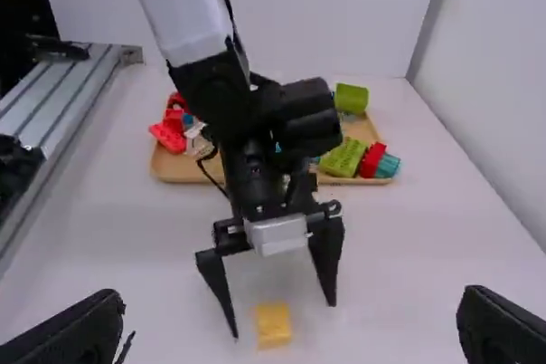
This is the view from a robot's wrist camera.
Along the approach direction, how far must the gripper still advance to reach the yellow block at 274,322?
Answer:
0.182 meters
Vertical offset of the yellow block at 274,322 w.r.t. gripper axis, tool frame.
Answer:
0.209 meters down
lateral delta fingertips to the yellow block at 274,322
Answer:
0.017 meters left
